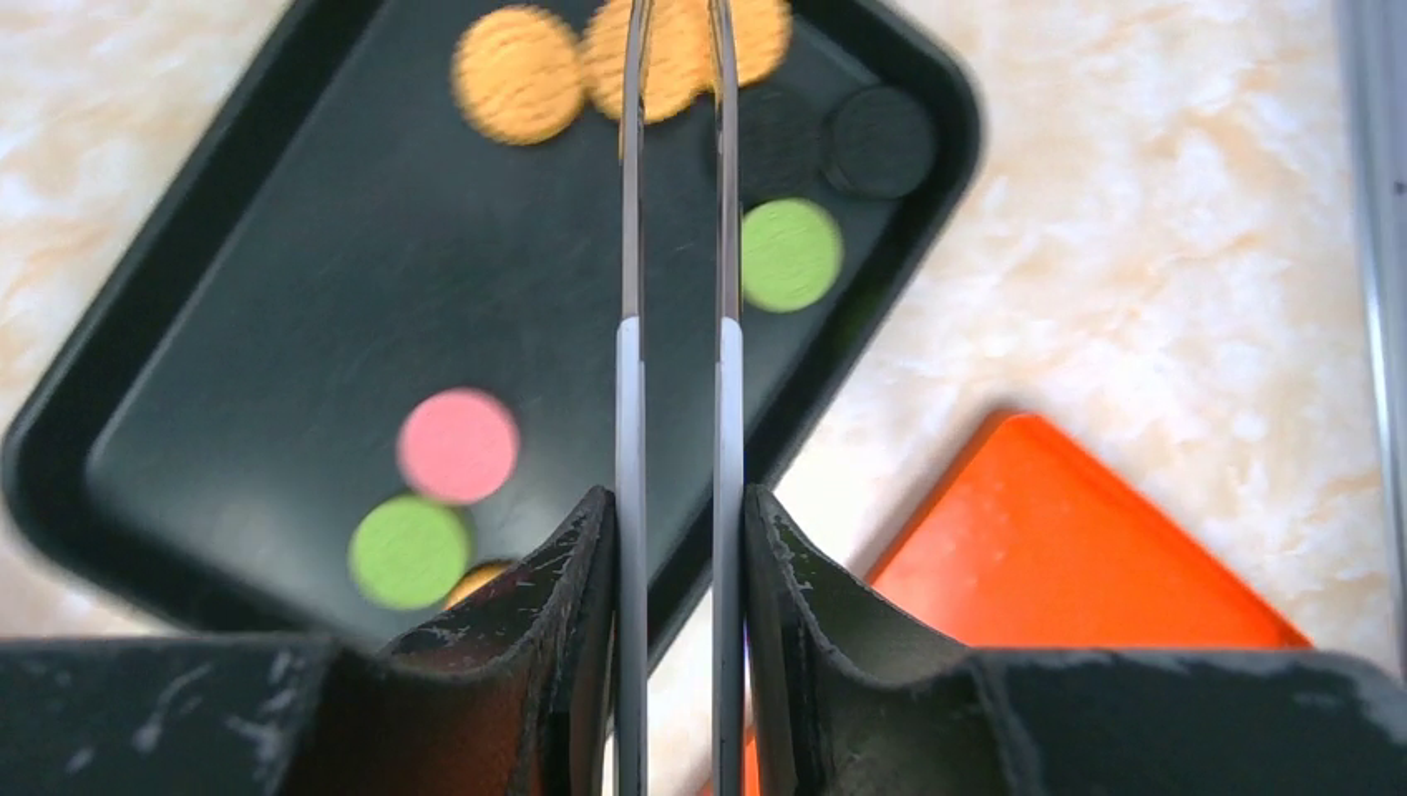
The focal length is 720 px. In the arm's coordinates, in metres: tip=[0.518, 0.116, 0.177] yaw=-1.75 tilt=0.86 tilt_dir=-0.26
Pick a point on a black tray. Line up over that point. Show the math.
Black tray: at (332, 281)
Spot straight below the gripper: (652, 448)
Offset right in the image ≈ -0.126 m
Offset up in the image ≈ 0.066 m
Image right, in the arm's axes = (cos(yaw), sin(yaw)) = (cos(-1.75), sin(-1.75)) = (-0.178, -0.984)
Image up, in the arm's axes = (-sin(yaw), cos(yaw)) = (0.984, -0.178)
Move = offset right × image right + offset up × image up = -0.126 × (-0.178, -0.984) + 0.066 × (0.984, -0.178) = (0.087, 0.112) m
Target = tip + move = (0.518, 0.116) + (0.087, 0.112) = (0.605, 0.228) m
Distance to move = √(0.087² + 0.112²) = 0.142 m
Lined up before moving (within 0.02 m)? 0.142 ≥ 0.02, so no
